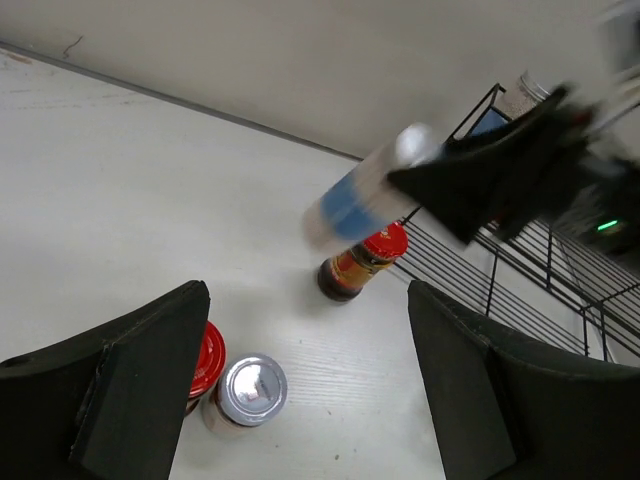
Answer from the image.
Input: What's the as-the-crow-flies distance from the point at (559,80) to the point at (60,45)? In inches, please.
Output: 30.5 inches
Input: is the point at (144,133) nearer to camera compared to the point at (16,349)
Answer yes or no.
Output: No
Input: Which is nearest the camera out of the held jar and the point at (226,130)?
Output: The held jar
